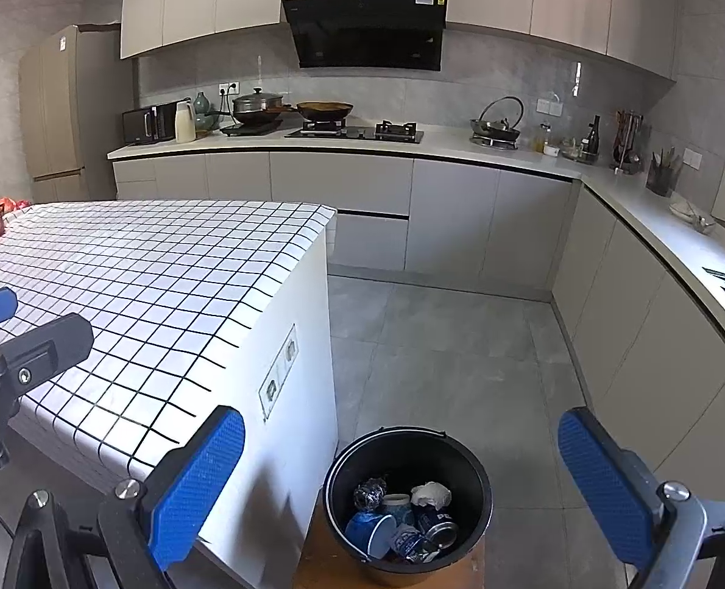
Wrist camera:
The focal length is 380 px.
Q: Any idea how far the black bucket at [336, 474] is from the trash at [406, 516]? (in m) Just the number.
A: 0.165
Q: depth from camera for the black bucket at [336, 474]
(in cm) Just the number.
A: 49.3
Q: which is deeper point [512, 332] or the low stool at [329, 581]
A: point [512, 332]
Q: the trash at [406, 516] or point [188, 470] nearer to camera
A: point [188, 470]
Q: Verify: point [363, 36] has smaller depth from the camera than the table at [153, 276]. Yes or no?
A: No
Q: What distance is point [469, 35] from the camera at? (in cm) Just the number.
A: 173.2
